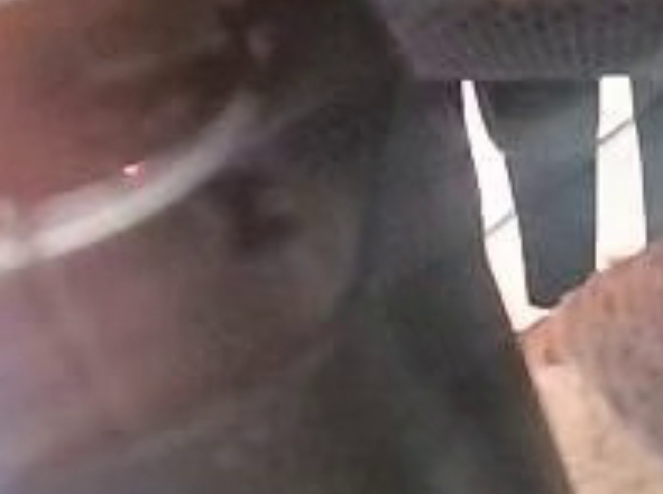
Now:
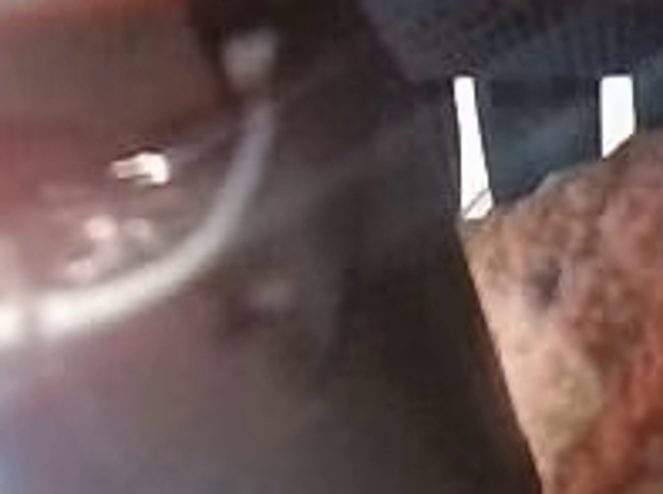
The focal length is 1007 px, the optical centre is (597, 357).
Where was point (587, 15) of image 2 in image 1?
on the gripper
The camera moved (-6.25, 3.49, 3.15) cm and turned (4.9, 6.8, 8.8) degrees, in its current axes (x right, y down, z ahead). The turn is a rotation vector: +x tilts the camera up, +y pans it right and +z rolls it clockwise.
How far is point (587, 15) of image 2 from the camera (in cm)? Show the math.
Same point in image 1: it moves with the camera, so can't triangulate
Estimated depth ≈ 6.2 cm
